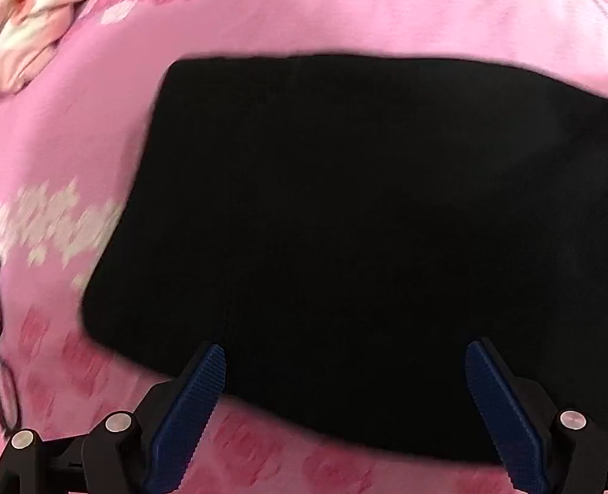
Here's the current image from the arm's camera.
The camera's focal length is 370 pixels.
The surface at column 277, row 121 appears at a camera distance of 171 millimetres.
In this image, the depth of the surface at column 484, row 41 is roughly 186 millimetres.
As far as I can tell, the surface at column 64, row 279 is 200 millimetres from the camera.
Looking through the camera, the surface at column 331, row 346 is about 151 millimetres away.
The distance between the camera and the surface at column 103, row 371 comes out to 178 millimetres.
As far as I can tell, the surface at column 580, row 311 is 131 millimetres from the camera.
